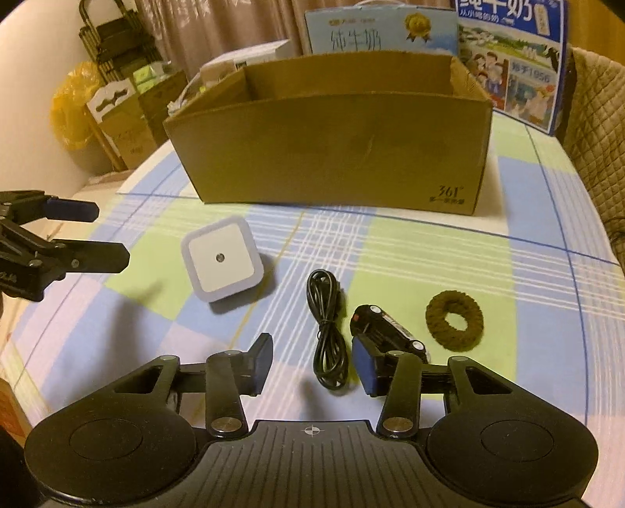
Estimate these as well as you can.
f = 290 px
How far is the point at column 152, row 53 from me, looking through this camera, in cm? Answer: 133.0
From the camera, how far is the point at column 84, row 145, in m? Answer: 1.103
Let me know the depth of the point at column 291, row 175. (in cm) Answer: 29.3
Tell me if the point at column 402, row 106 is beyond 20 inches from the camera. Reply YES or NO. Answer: NO
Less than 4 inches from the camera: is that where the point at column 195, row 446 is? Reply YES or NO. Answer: YES
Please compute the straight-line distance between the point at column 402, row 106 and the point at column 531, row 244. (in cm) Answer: 18.6
